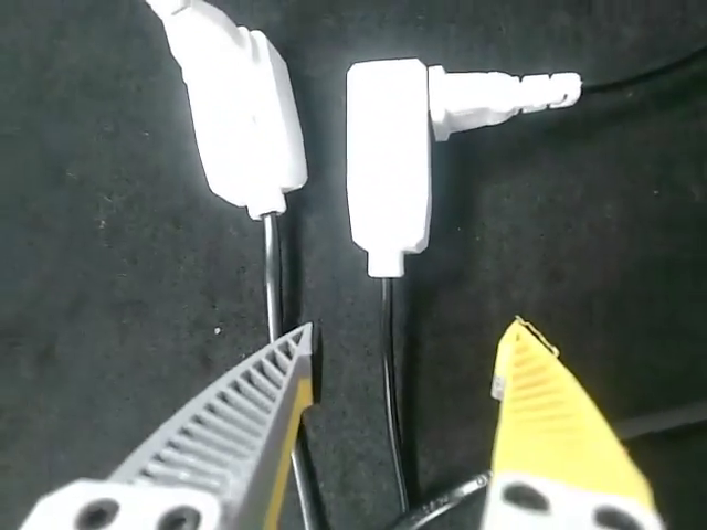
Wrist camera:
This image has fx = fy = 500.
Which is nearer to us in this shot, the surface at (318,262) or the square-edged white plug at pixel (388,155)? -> The square-edged white plug at pixel (388,155)
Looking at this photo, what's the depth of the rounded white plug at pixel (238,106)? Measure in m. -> Approximately 0.138 m
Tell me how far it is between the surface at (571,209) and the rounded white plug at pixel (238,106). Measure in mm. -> Approximately 93 mm
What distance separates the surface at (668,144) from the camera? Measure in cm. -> Approximately 12.5 cm
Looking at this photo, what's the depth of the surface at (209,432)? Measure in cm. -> Approximately 8.9 cm
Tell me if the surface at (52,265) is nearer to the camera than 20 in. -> Yes
